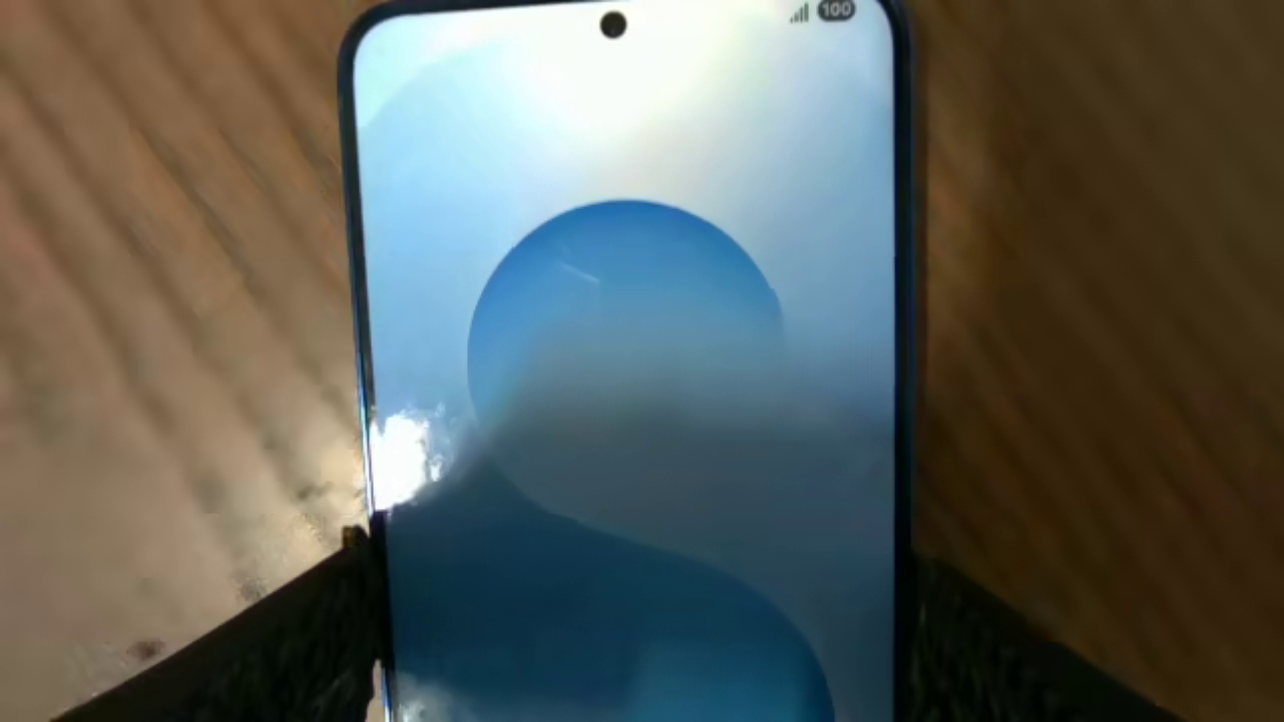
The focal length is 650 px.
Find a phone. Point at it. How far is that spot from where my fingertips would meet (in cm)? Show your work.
Where the fingertips would meet: pixel (640, 592), depth ~ 9.5 cm
Phone: pixel (626, 161), depth ~ 8.7 cm
Forward = object depth - fingertip depth = 8.7 - 9.5 = -0.8 cm
Right of the fingertips ~ -0.2 cm
Down from the fingertips ~ -6.0 cm
Straight-line distance = sqrt(forward**2 + right**2 + down**2) = sqrt((-0.8)**2 + (-0.2)**2 + (-6.0)**2) = 6.1 cm
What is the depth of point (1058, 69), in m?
0.091
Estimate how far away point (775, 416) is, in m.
0.089
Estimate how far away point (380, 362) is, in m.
0.092
